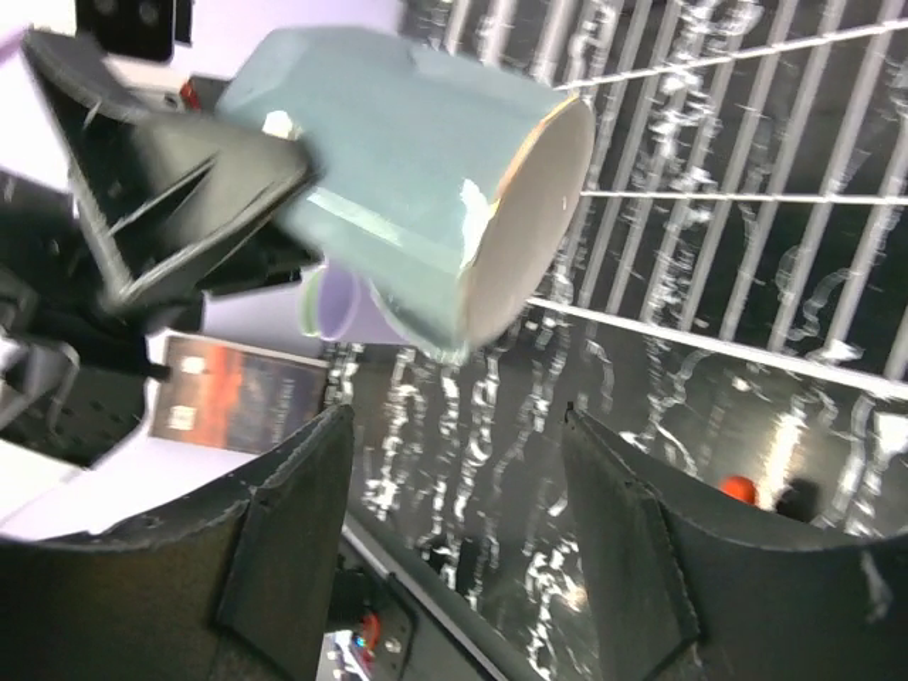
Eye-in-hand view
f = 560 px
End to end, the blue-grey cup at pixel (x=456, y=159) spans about 12.3 cm.
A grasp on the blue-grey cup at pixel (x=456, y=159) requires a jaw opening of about 7.5 cm.
